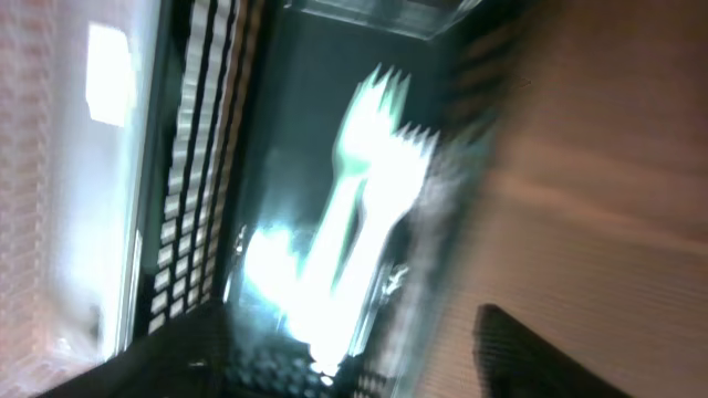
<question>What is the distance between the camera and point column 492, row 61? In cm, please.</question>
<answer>21.0 centimetres</answer>
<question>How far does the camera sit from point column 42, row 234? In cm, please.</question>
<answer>26.0 centimetres</answer>
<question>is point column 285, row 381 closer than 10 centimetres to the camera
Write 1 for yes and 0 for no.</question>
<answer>0</answer>
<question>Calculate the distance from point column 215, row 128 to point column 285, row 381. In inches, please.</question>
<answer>7.4 inches</answer>
